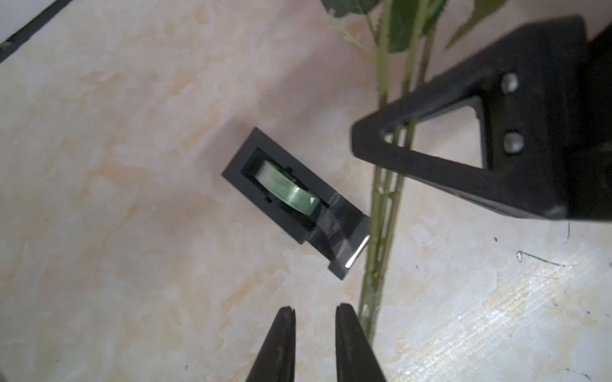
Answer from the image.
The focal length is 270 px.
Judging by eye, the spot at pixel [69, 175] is 28.4cm from the camera.
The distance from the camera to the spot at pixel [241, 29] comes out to 26.6cm.
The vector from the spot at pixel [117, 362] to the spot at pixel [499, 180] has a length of 33.4cm.
